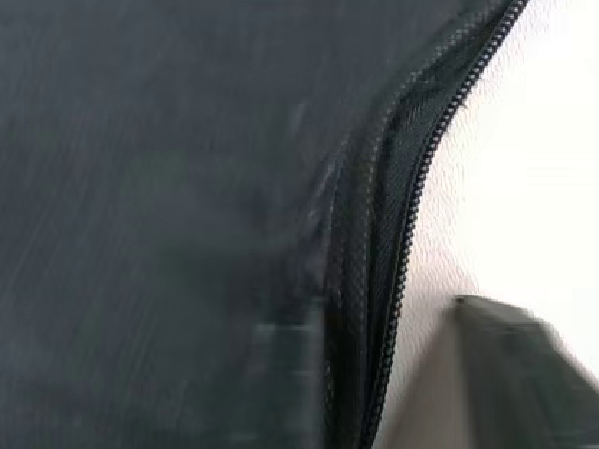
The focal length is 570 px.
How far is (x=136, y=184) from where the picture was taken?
0.119m

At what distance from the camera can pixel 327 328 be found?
87 millimetres

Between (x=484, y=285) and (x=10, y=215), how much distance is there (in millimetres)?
101

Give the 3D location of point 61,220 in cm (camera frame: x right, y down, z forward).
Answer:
(-5.0, -0.1, 12.3)

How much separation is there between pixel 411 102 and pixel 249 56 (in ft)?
0.130

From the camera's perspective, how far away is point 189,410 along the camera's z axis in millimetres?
97

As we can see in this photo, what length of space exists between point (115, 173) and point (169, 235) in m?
0.021

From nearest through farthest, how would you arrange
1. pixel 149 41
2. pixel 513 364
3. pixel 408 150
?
pixel 513 364, pixel 408 150, pixel 149 41

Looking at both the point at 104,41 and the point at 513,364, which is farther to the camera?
the point at 104,41

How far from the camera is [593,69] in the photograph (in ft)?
0.370

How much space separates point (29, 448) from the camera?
0.107 meters

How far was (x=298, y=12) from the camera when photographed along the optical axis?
11.8 cm

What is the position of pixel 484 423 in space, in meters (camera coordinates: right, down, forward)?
(0.026, 0.028, 0.076)

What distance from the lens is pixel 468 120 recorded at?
0.103 m

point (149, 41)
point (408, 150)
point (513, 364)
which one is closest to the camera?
point (513, 364)

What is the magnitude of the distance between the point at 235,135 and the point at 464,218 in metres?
0.048

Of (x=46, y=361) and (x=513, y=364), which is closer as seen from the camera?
(x=513, y=364)

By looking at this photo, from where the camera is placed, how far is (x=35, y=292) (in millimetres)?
118

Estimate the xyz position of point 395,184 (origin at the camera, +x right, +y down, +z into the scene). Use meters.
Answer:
(0.016, -0.006, 0.092)

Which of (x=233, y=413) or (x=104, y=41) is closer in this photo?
(x=233, y=413)

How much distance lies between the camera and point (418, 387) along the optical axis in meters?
0.099

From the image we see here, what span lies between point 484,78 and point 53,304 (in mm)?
93
